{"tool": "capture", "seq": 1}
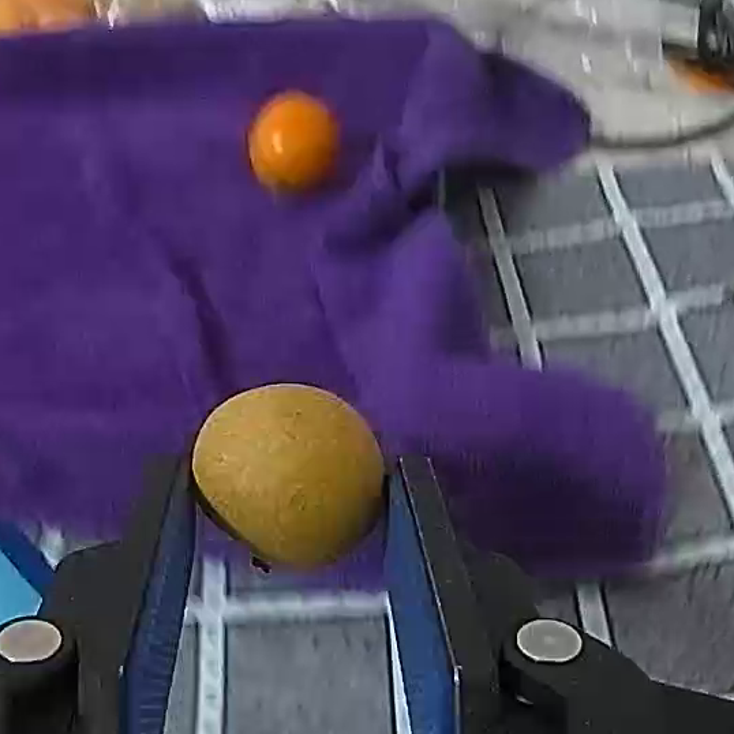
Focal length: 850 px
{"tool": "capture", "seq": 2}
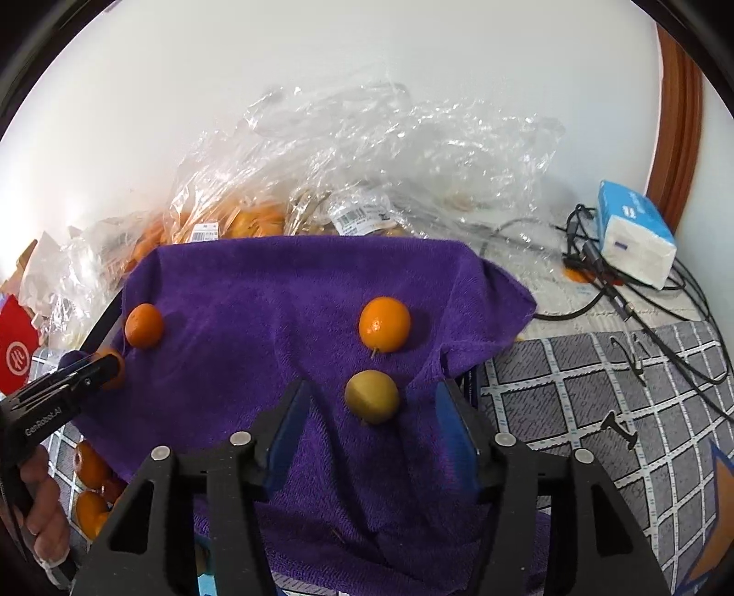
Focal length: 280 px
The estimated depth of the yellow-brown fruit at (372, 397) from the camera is 130 mm.
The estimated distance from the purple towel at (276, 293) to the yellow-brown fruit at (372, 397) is 127 mm.
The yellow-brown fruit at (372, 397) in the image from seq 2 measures 28 mm across.
